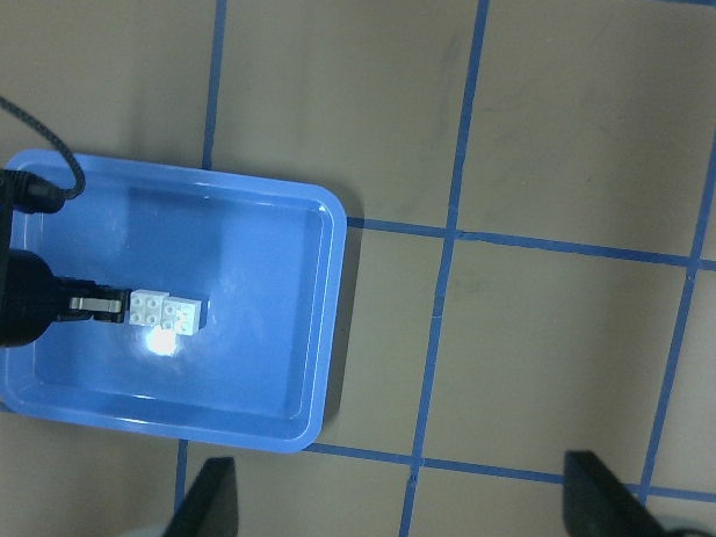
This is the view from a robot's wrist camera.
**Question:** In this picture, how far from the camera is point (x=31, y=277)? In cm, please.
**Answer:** 39.2 cm

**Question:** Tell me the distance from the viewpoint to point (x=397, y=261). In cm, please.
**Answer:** 53.6 cm

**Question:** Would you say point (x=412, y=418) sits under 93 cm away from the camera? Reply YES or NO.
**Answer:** YES

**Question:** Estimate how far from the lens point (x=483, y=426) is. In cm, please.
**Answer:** 55.6 cm

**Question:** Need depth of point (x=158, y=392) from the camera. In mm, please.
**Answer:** 564 mm

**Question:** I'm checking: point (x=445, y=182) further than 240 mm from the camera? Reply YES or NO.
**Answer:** YES

